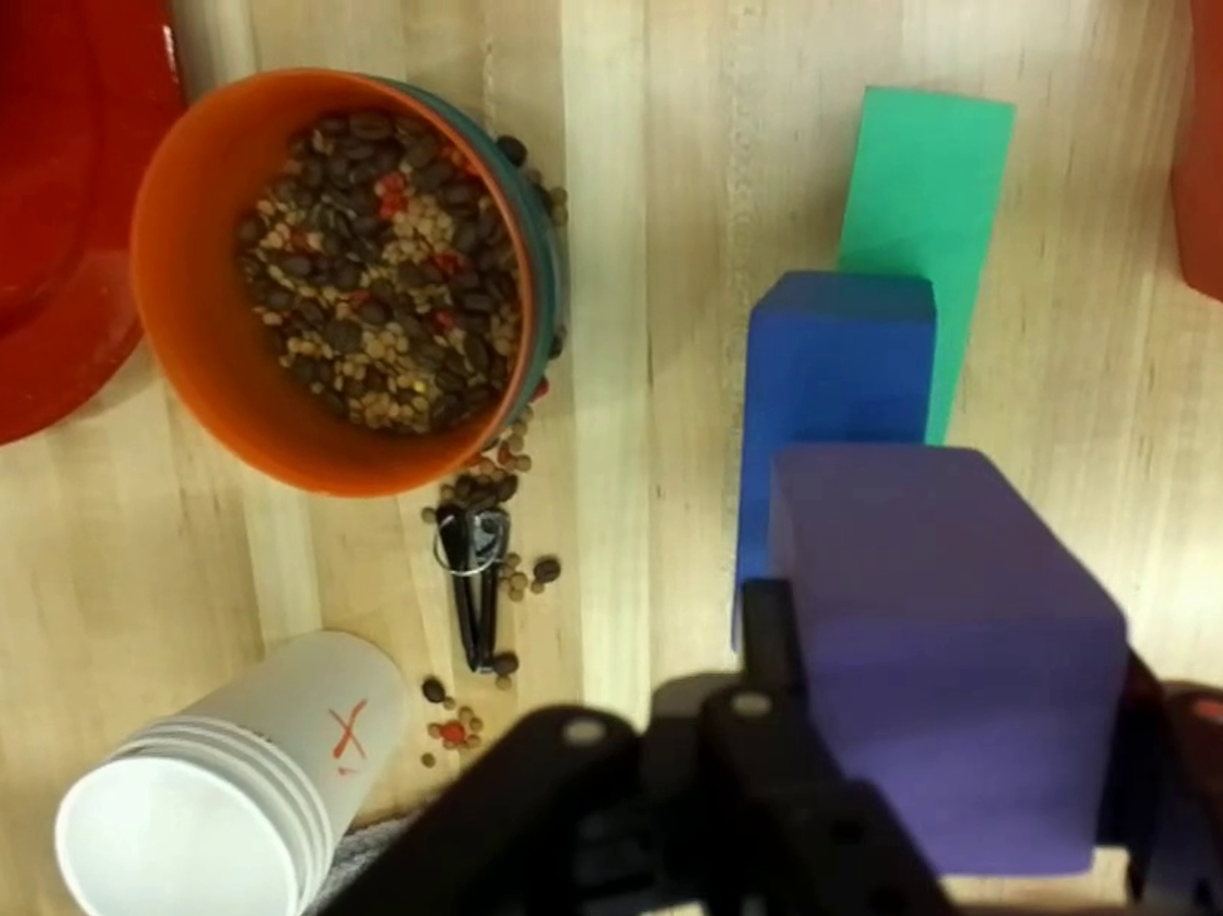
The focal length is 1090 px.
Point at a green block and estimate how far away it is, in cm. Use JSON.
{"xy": [930, 153], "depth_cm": 26.6}
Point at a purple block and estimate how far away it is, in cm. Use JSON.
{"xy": [963, 626], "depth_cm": 12.7}
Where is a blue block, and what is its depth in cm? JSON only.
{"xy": [836, 324], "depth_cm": 20.9}
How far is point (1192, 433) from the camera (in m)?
0.355
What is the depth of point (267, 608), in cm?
43.3
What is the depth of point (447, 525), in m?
0.404
